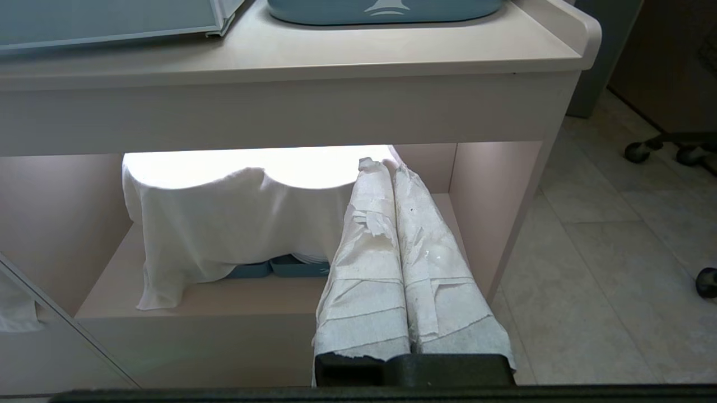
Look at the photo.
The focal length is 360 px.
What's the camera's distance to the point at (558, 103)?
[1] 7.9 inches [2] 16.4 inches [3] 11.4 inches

[2] 16.4 inches

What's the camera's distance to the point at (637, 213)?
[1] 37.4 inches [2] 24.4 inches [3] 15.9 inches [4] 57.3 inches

[4] 57.3 inches

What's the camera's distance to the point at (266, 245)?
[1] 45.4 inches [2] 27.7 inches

[2] 27.7 inches

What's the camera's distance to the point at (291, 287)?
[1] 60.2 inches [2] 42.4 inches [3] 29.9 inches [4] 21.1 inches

[3] 29.9 inches

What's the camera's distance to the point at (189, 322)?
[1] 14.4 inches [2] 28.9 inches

[2] 28.9 inches

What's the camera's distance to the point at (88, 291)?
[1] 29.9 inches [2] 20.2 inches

[1] 29.9 inches

